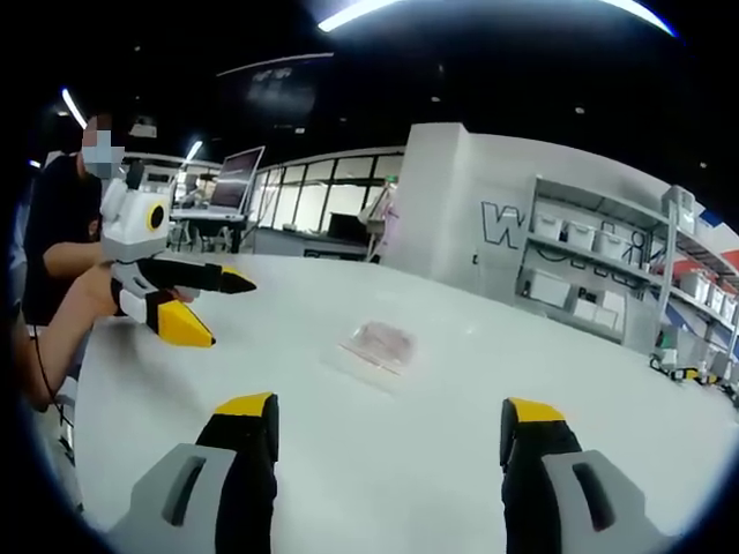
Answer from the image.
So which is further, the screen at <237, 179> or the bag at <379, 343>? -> The screen.
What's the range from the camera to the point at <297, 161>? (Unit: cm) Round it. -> Around 507 cm.
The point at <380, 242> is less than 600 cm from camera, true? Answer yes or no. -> Yes.
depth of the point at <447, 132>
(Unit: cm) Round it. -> Around 281 cm.
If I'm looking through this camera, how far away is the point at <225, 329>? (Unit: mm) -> Around 264 mm.
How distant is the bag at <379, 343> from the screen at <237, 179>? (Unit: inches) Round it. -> Around 31 in.
